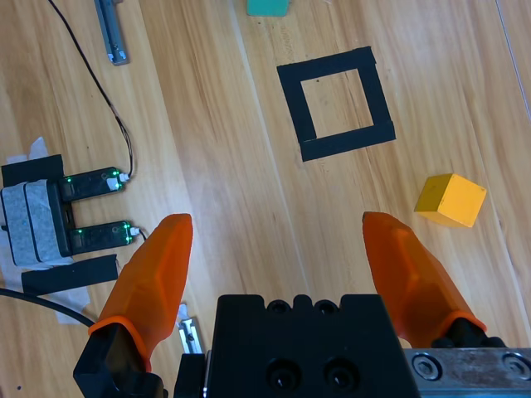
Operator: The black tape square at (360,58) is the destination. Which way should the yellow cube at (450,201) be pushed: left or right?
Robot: left
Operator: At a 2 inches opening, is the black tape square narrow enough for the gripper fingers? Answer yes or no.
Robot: No
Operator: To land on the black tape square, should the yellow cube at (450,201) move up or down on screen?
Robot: up
